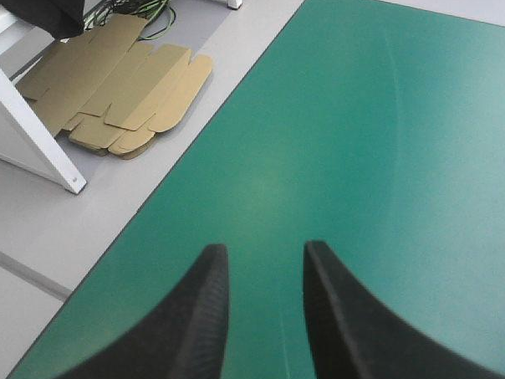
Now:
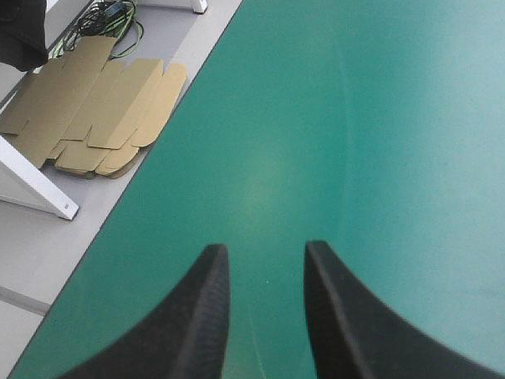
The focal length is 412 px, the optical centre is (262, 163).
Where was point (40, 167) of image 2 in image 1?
[55, 136]
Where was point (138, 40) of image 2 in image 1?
[168, 26]
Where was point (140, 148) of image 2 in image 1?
[156, 133]
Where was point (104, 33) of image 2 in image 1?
[136, 14]
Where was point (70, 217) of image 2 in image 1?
[77, 191]
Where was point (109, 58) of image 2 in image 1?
[138, 39]
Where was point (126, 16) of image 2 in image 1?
[161, 0]
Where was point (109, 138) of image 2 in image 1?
[127, 118]
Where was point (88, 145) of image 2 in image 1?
[104, 122]
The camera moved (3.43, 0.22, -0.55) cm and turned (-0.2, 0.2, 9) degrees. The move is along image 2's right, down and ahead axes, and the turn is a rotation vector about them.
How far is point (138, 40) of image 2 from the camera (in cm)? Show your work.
Match in image 1: (168, 26)
Lens distortion: small
With the camera's turn undone = (168, 26) rotated by (0.2, -0.2, -9) degrees = (146, 41)
Disparity in x = 146 - 138 = 8 px, too small to triangulate
Depth by eye ≈ 160.4 cm
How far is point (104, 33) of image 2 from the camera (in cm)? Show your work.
Match in image 1: (136, 14)
Lens distortion: small
With the camera's turn undone = (136, 14) rotated by (0.2, -0.2, -9) degrees = (112, 34)
Disparity in x = 112 - 104 = 8 px, too small to triangulate
Depth by eye ≈ 160.4 cm
